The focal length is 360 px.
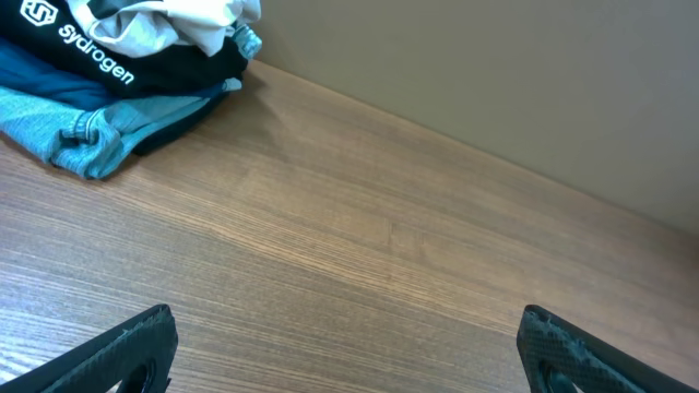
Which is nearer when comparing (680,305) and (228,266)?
(228,266)

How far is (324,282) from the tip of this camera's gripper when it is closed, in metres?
0.21

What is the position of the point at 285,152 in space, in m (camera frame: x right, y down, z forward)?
(-0.077, -0.053, 0.419)

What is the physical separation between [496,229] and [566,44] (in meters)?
0.30

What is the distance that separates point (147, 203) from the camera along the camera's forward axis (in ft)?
0.96

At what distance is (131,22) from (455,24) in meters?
0.42

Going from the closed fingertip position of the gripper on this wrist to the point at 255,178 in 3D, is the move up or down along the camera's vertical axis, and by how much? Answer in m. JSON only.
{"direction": "up", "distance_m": 0.053}

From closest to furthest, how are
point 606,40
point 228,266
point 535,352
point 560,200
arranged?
point 535,352 < point 228,266 < point 606,40 < point 560,200

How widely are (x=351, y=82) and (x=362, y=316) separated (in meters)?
0.42

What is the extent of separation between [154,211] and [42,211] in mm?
72

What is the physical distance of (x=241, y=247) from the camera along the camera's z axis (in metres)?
0.30

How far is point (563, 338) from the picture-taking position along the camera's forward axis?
0.08 meters

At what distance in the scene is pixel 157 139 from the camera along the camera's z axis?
344mm

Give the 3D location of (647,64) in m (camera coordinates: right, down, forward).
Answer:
(0.437, -0.195, 0.516)

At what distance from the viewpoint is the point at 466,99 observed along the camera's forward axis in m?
0.58

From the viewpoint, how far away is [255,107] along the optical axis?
18.39 inches

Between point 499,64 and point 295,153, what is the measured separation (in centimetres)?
35.3

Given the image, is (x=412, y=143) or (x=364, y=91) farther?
(x=364, y=91)

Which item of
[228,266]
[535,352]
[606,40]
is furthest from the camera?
[606,40]

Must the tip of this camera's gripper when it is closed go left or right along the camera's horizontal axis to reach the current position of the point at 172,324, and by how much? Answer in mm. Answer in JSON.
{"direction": "left", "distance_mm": 47}

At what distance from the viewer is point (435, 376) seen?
10.72 inches

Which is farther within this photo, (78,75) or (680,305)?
(680,305)

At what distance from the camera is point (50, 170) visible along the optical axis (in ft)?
0.93

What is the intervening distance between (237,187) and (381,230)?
15.3cm

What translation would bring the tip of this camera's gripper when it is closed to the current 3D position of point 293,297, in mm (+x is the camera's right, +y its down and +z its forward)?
(-44, 45, 184)

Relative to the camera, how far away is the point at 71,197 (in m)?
0.27

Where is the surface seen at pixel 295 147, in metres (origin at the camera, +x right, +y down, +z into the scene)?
(-0.067, -0.060, 0.432)
